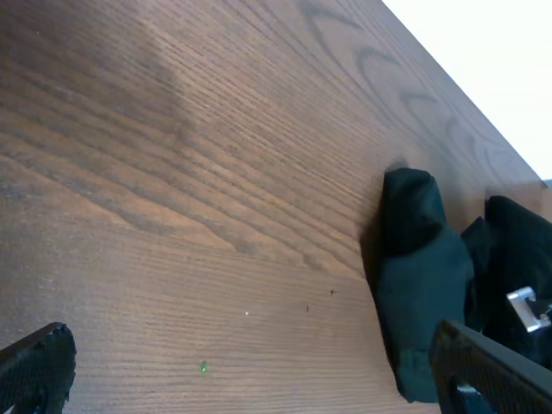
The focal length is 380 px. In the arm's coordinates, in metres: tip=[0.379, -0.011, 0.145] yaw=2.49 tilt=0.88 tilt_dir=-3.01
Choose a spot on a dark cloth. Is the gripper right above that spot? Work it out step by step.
Dark cloth: at (427, 270)
Going straight down, the gripper lands at: (63, 289)
Error right in the image ≈ 0.338 m
Error up in the image ≈ 0.006 m
Image right, in the arm's axes = (cos(yaw), sin(yaw)) = (cos(2.49), sin(2.49)) = (-0.795, 0.606)
Image up, in the arm's axes = (-sin(yaw), cos(yaw)) = (-0.606, -0.795)
Move = error right · image right + error up · image up = 0.338 · (-0.795, 0.606) + 0.006 · (-0.606, -0.795) = (-0.272, 0.200) m
Target = tip + move = (0.379, -0.011) + (-0.272, 0.200) = (0.107, 0.189) m
Distance to move = √((-0.272)² + 0.200²) = 0.338 m
Lined up (within 0.02 m)? 0.338 ≥ 0.02, so no
